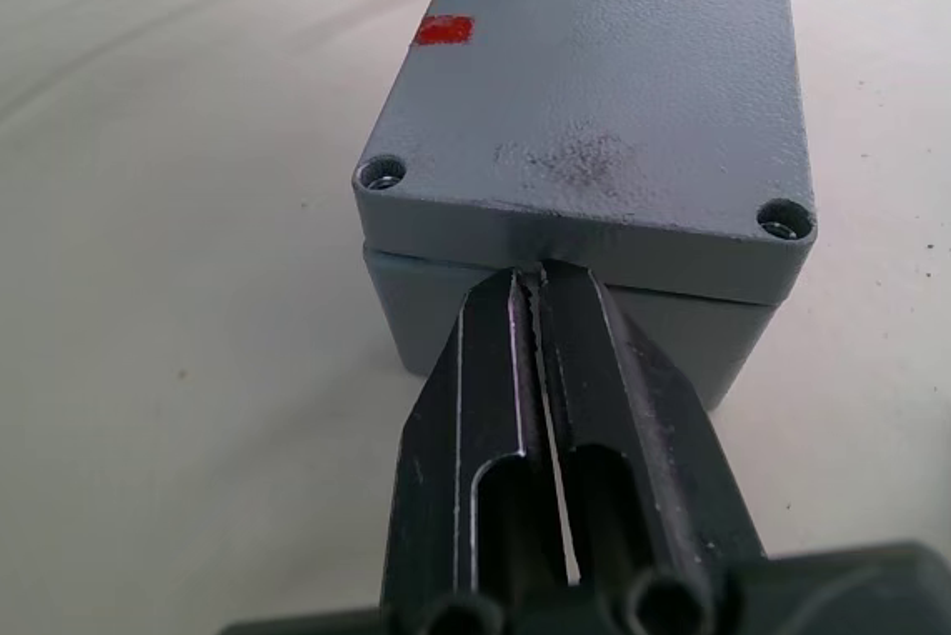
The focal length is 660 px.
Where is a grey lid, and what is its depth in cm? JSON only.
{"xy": [598, 110], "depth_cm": 10.7}
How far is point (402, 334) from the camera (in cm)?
12.6
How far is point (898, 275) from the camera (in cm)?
16.2
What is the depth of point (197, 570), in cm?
11.4
